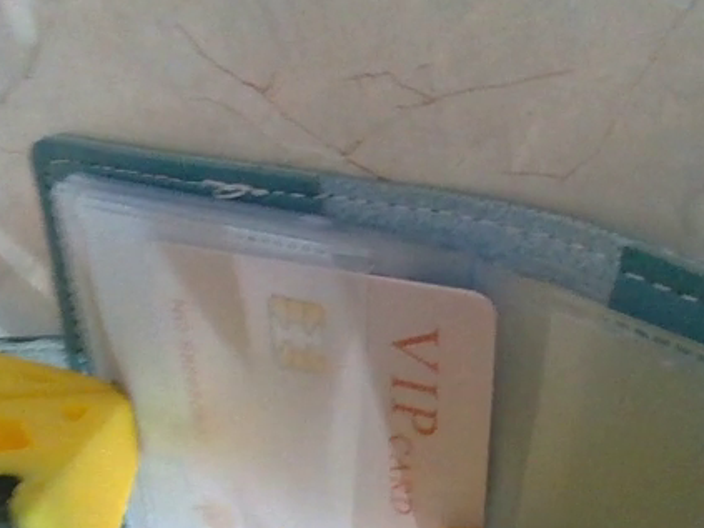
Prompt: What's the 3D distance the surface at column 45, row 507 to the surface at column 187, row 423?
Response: About 0.027 metres apart.

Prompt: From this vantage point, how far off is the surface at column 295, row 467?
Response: It's 0.096 metres away.

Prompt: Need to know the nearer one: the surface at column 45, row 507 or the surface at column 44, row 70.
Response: It looks like the surface at column 45, row 507 is nearer.

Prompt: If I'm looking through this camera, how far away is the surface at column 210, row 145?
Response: I'd estimate 0.101 metres.

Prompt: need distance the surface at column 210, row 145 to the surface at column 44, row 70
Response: Approximately 0.034 metres.

